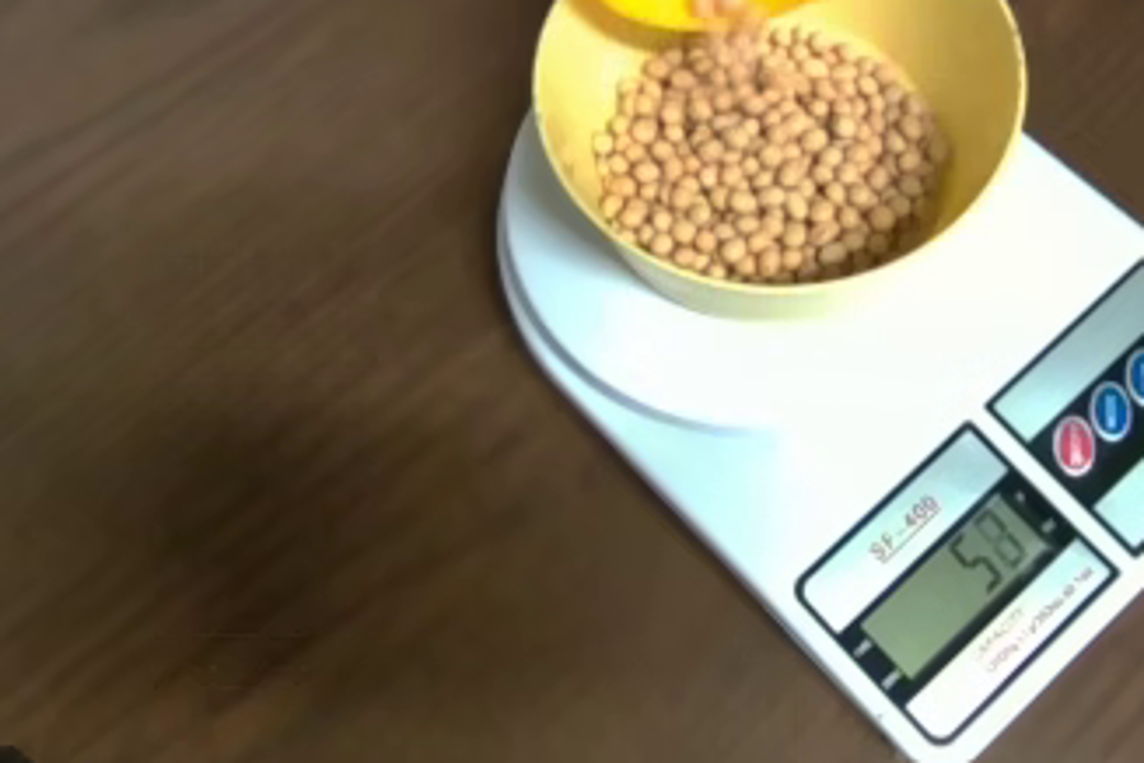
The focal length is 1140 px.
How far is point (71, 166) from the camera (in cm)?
38.8
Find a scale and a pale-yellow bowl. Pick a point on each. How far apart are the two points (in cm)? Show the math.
Scale: pixel (946, 460), depth ~ 30.4 cm
Pale-yellow bowl: pixel (918, 5), depth ~ 30.1 cm
Gap in the image plane ~ 12.1 cm
Depth gap = 30.4 - 30.1 = 0.3 cm
Straight-line distance = sqrt(gap in the image plane**2 + depth gap**2) = sqrt(12.1**2 + 0.3**2) = 12.1 cm
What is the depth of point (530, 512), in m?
0.331
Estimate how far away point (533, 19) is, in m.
0.392
